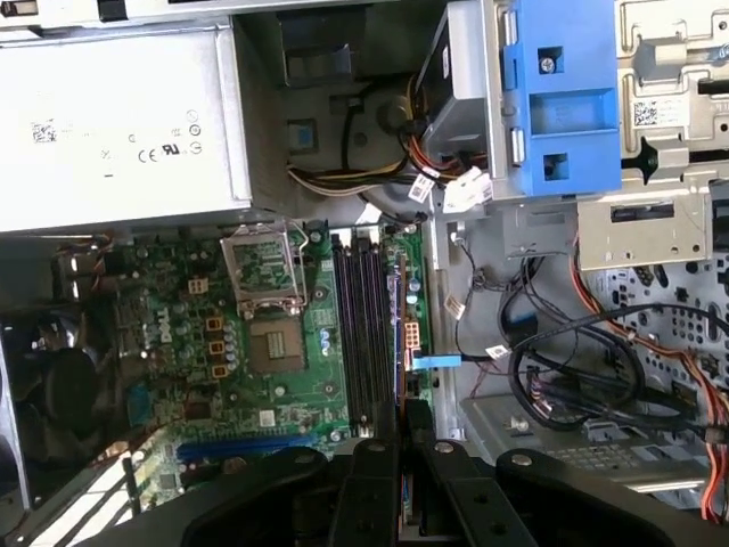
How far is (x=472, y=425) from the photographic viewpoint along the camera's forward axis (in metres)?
0.325

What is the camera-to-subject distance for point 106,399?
28.2 centimetres

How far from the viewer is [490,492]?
0.298 feet

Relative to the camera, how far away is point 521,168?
7.63 inches

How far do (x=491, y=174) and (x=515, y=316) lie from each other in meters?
0.198

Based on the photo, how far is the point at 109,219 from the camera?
19.8cm

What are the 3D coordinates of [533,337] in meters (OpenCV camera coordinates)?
(0.121, 0.043, 0.322)

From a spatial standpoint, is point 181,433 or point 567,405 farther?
point 181,433

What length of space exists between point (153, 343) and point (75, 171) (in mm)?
186

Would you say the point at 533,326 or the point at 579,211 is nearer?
the point at 579,211

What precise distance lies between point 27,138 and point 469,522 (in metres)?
0.226

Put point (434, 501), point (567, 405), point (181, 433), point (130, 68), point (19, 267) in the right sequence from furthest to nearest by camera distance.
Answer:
point (181, 433)
point (567, 405)
point (19, 267)
point (130, 68)
point (434, 501)

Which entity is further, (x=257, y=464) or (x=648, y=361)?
(x=648, y=361)

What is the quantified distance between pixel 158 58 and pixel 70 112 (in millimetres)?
45

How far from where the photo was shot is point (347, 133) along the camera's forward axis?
1.124 ft

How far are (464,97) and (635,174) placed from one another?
0.083 meters

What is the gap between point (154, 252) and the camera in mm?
342

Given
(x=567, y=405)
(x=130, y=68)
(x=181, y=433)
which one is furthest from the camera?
(x=181, y=433)

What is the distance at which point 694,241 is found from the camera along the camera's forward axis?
0.654 feet

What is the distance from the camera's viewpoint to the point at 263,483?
9.4 cm

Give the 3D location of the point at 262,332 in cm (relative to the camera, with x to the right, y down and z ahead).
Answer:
(-7.9, 4.1, 34.7)

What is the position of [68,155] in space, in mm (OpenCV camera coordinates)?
(-129, -54, 194)

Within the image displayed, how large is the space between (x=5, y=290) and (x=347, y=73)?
208mm
